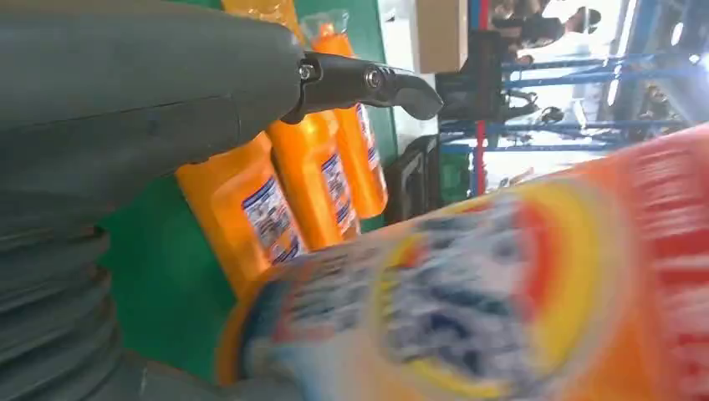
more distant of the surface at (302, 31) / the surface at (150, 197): the surface at (302, 31)
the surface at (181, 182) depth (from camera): 10.5 inches
